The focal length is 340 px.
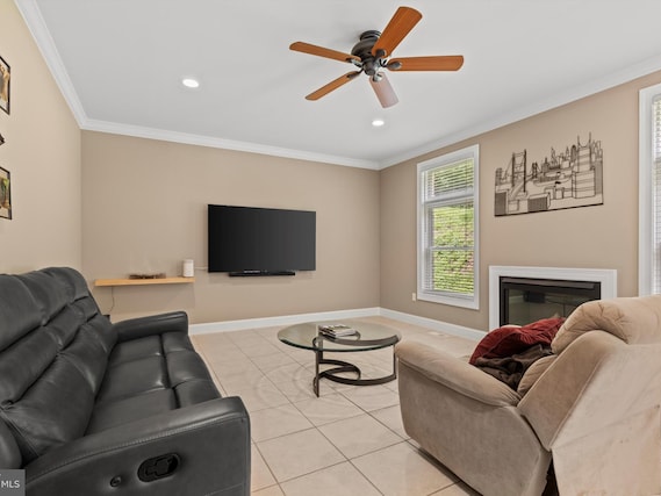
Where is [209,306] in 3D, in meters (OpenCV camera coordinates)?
(-1.67, 0.80, 4.60)

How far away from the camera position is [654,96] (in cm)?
295

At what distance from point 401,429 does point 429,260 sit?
10.9ft

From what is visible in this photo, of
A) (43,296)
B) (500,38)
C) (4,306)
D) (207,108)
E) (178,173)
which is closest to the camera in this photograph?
(4,306)

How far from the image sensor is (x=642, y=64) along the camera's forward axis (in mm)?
2966

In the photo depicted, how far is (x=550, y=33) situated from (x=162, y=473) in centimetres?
342

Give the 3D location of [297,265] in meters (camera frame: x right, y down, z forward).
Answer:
(-0.51, 0.27, 5.20)

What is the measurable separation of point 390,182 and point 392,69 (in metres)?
3.43

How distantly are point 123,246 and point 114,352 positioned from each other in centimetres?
233

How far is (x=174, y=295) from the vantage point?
439 centimetres

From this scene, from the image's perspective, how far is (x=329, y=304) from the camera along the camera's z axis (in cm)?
555

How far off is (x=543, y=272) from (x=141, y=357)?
3.79 m

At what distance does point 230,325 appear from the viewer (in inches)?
186

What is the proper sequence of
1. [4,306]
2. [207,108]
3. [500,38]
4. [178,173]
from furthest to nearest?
1. [178,173]
2. [207,108]
3. [500,38]
4. [4,306]

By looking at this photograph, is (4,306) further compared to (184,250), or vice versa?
(184,250)

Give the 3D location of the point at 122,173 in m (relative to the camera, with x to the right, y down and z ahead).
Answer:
(-2.60, -0.93, 4.11)

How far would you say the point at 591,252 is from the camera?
131 inches

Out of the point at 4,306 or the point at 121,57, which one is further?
the point at 121,57

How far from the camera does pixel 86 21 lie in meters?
2.28

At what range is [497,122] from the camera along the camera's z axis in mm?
4090

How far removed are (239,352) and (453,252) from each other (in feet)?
10.3

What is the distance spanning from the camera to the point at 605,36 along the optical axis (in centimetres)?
260
